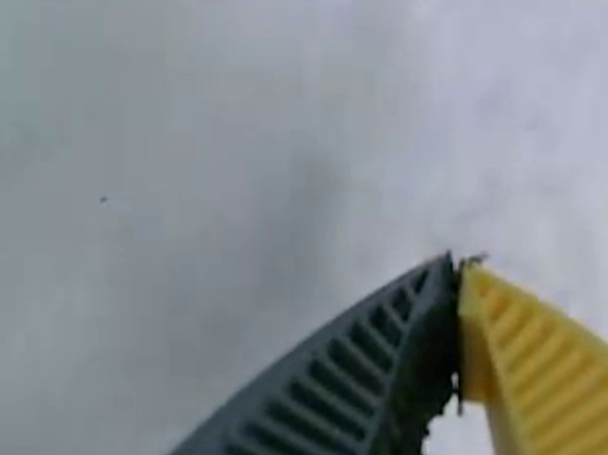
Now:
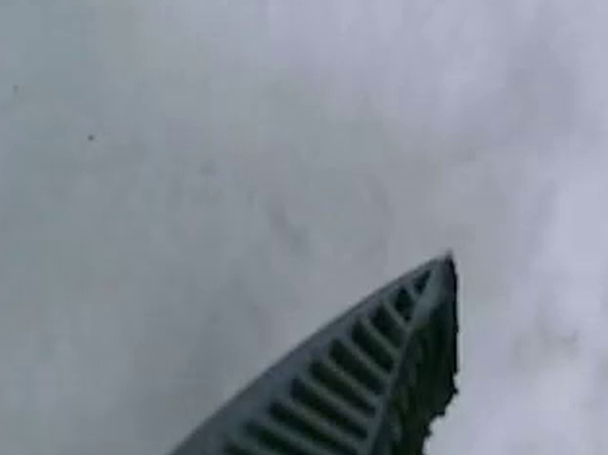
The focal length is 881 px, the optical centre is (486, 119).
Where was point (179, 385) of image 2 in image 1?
out of view
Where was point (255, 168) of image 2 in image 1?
[272, 267]
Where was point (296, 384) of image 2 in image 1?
on the gripper
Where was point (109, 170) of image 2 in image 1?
[115, 253]
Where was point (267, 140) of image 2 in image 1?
[287, 238]
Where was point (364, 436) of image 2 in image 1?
on the gripper
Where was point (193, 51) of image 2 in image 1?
[216, 130]
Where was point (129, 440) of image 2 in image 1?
out of view
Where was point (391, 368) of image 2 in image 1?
on the gripper
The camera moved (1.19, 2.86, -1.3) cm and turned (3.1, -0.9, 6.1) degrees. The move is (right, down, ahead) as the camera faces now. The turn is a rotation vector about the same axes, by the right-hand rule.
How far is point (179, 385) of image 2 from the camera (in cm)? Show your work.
In image 1: out of view, so can't triangulate
Estimated depth ≈ 15.8 cm
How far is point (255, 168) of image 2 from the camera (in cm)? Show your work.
In image 1: (272, 267)
Lens distortion: small
Without the rotation = (272, 267) rotated by (-3.1, 0.9, -6.1) degrees = (304, 337)
Parallax in y = 337 - 168 = 169 px
Pixels from centre = 337 - 119 = 218 px
Depth = (focal length · move down - pixels from centre · move ahead) / parallax = (881 · 2.86 - 218 · (-1.3)) / 169 = (2519.66 - (-283.4)) / 169 = 2803.06 / 169 = 16.6 cm
